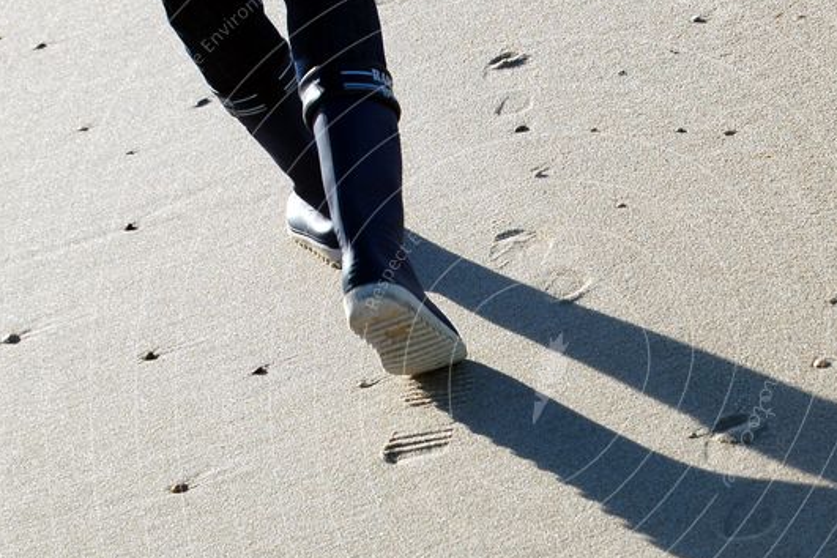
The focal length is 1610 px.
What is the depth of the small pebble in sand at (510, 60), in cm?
396.9
